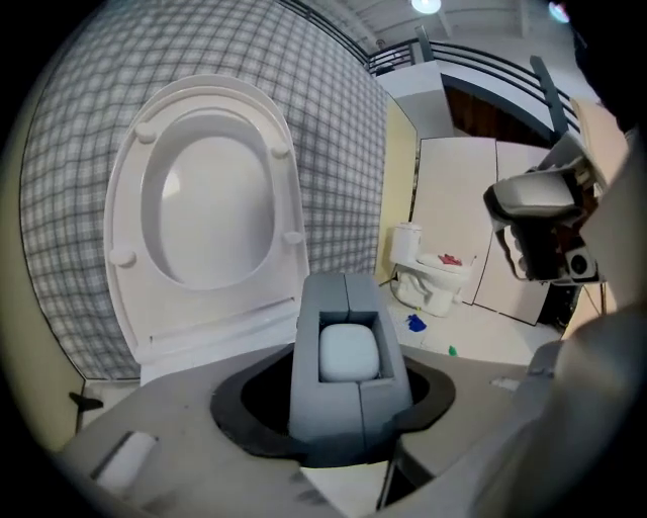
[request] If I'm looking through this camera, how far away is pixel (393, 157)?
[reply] 993 mm.
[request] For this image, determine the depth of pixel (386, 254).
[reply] 1320 mm.
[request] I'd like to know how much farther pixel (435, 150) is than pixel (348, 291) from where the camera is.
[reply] 1107 mm.
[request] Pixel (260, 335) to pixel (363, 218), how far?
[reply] 853 mm.
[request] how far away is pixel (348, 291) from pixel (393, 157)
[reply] 1327 mm.
